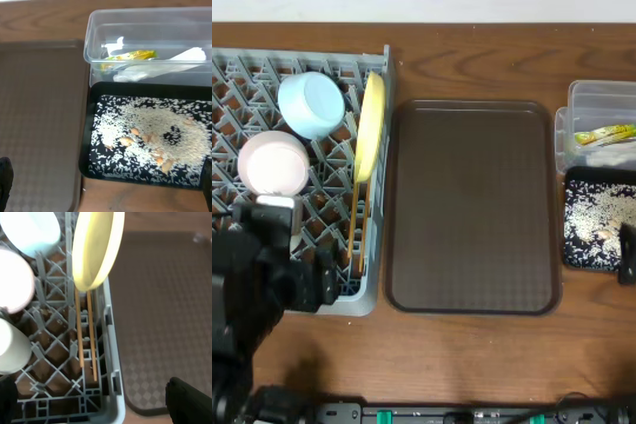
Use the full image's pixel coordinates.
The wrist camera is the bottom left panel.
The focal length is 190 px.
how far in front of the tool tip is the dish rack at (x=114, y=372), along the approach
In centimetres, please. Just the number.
12.9

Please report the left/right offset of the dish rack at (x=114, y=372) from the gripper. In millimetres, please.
right: 31

